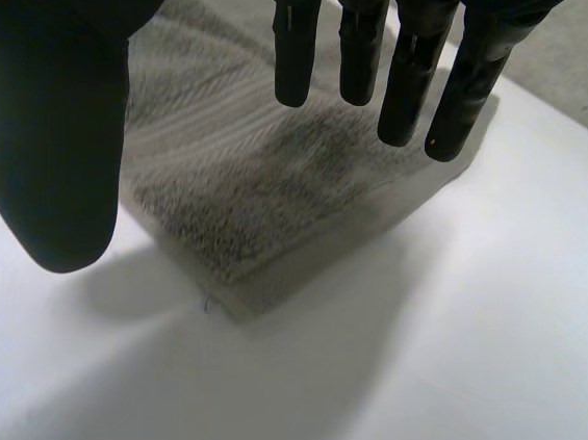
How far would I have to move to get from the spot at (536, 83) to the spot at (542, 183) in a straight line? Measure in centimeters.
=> 23.8 centimeters
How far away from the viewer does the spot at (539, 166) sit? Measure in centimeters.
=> 40.7 centimeters
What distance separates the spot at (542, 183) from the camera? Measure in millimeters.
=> 390 millimeters
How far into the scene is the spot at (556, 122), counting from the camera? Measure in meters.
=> 0.503 meters
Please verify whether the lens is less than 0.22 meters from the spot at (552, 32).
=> no
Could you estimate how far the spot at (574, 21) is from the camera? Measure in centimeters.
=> 50.9 centimeters
